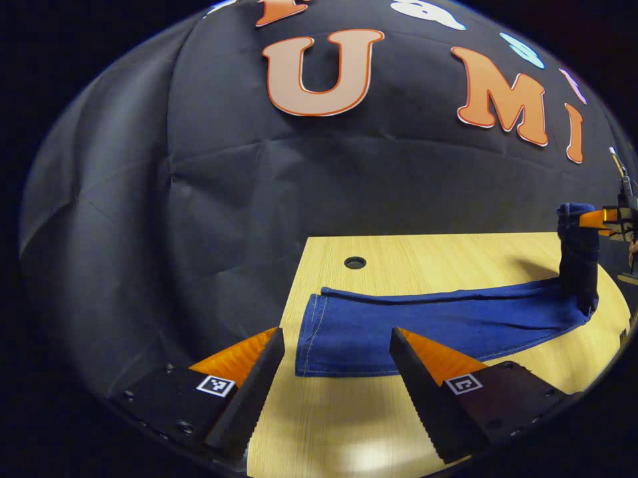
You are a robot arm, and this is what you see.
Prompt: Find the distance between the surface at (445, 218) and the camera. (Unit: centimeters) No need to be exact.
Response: around 51 centimeters

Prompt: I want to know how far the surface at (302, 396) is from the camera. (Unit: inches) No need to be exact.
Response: around 8 inches

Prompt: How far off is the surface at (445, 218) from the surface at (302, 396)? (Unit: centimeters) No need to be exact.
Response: around 57 centimeters

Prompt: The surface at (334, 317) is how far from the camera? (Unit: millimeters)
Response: around 337 millimeters

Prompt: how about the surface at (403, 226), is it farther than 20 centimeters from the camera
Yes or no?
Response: yes

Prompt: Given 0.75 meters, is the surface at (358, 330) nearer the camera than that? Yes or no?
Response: yes

